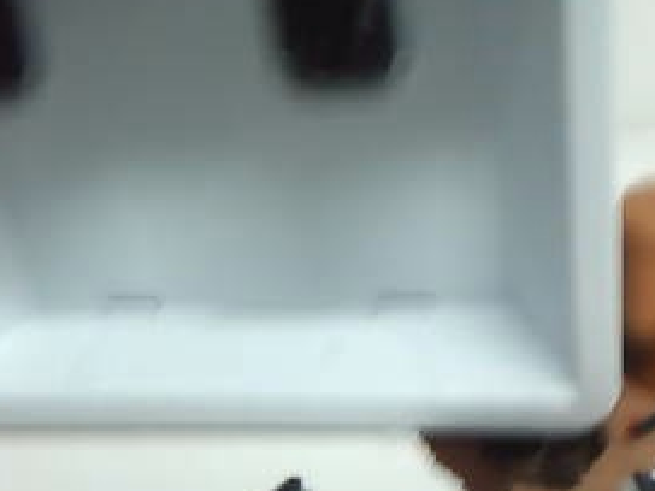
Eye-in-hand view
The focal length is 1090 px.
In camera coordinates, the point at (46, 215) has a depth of 38.6 cm.
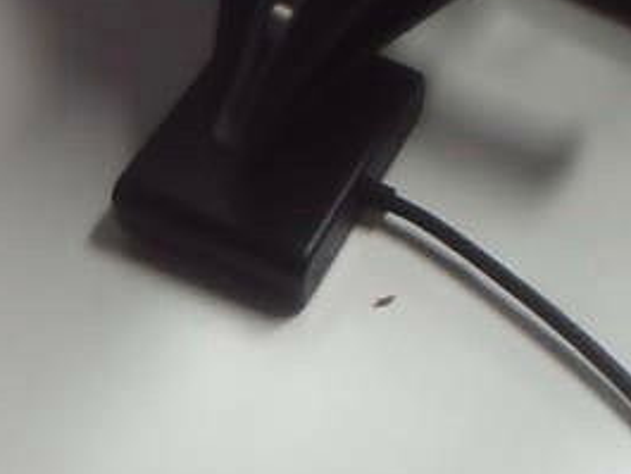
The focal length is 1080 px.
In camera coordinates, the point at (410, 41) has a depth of 31.2 cm.
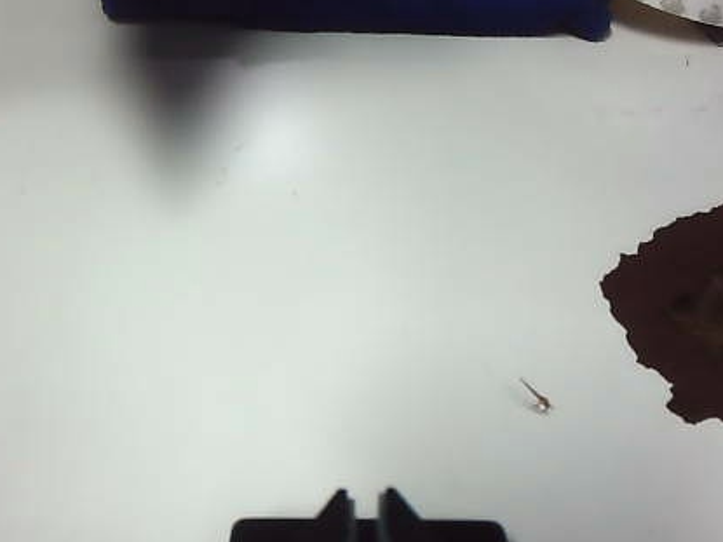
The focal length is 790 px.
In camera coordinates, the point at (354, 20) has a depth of 31.2 cm.
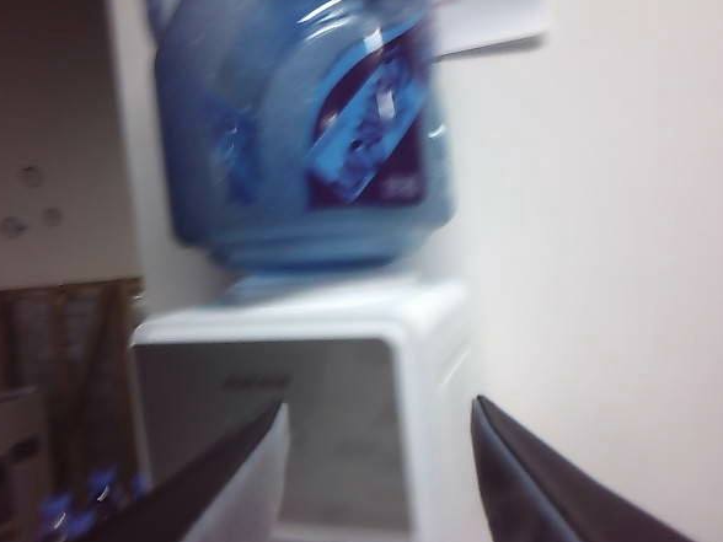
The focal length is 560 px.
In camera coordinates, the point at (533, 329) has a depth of 57.4 cm.
